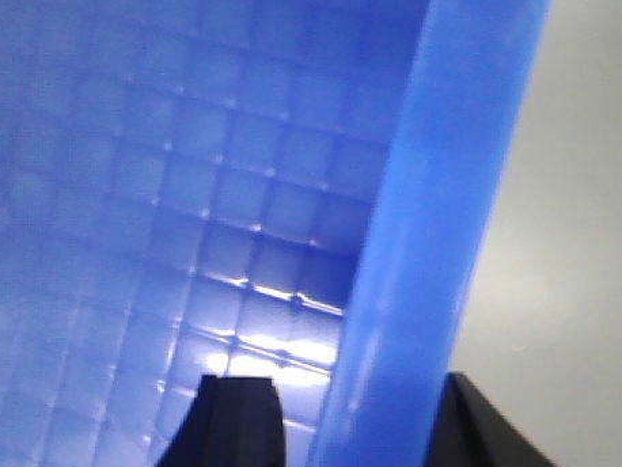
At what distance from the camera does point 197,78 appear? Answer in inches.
10.2

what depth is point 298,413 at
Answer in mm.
255

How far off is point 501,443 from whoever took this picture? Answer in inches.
3.5

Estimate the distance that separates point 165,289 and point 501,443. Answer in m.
0.187

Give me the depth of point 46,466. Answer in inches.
10.2

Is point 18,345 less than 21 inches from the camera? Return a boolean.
true

